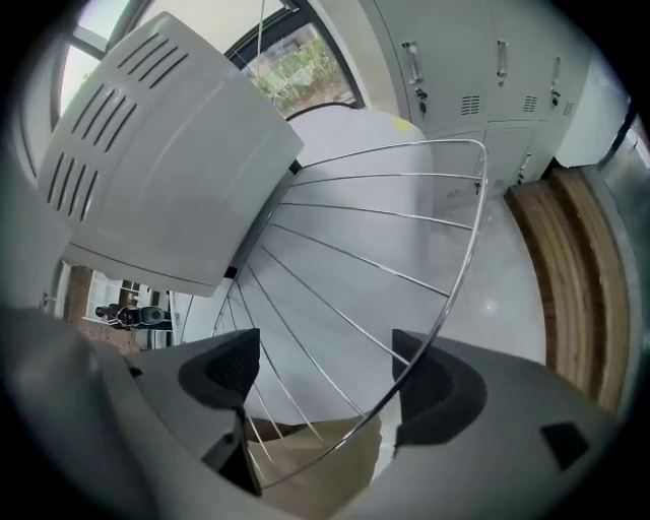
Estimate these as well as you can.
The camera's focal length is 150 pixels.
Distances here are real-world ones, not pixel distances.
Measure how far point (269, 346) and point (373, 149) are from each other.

Around 0.251m.

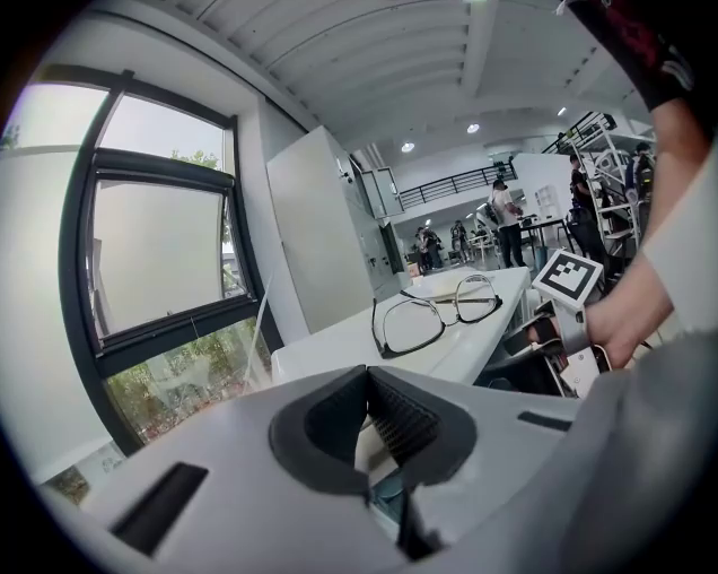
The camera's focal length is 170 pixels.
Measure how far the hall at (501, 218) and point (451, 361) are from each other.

Around 3.187m.

